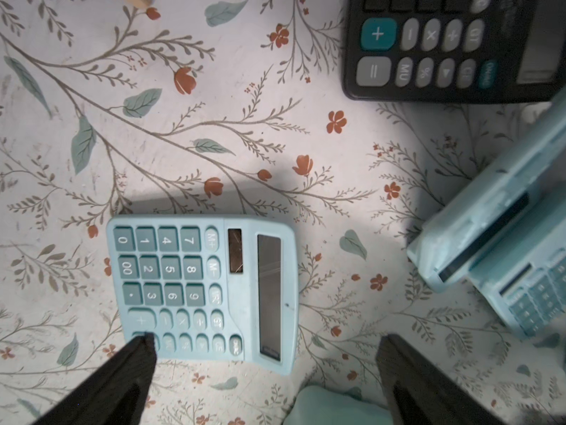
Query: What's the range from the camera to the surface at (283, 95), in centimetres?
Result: I'd estimate 17.9 centimeters.
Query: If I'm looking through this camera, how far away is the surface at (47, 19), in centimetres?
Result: Around 14.3 centimeters.
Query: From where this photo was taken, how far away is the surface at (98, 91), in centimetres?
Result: 15.7 centimeters.
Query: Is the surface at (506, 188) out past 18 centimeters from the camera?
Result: no
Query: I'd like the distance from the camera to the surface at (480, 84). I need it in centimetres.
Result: Maybe 17.6 centimeters.
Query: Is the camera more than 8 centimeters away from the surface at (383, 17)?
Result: yes
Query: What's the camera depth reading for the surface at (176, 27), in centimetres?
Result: It's 15.7 centimeters away.
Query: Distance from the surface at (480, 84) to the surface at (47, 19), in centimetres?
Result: About 29.3 centimeters apart.
